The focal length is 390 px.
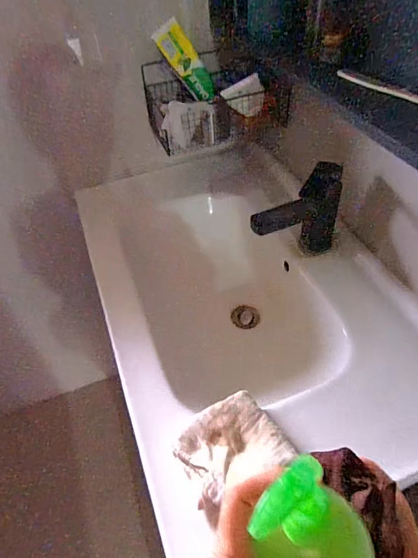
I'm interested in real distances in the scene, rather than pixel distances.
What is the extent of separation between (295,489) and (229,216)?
771mm

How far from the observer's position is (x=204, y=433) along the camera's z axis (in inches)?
19.09

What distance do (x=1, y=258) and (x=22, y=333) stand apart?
24.1 centimetres

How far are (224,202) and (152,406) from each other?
530 mm

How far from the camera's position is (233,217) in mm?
907

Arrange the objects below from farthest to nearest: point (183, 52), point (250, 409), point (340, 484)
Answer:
1. point (183, 52)
2. point (250, 409)
3. point (340, 484)

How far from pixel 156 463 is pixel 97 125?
716 mm

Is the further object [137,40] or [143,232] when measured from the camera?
[143,232]

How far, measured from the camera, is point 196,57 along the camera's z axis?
76.9 cm

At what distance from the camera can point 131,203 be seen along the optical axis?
92.1cm

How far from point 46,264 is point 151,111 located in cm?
57.5

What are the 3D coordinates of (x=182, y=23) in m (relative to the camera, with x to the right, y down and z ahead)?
(-0.055, -0.517, 0.787)

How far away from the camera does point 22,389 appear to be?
1191mm

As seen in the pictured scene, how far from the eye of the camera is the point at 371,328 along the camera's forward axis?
0.618 metres

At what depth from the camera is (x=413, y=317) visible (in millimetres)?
604

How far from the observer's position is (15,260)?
1111 mm

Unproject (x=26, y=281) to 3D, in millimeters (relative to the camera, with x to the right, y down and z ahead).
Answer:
(-540, 7, 1151)

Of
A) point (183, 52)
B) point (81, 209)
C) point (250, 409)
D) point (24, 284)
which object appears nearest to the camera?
point (250, 409)

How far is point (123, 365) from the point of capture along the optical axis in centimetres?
58.3

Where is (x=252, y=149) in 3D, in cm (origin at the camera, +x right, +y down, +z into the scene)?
(9.8, -28.9, 86.8)

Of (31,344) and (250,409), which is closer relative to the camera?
(250,409)

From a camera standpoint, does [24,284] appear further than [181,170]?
Yes

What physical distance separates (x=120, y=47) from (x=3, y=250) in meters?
0.621
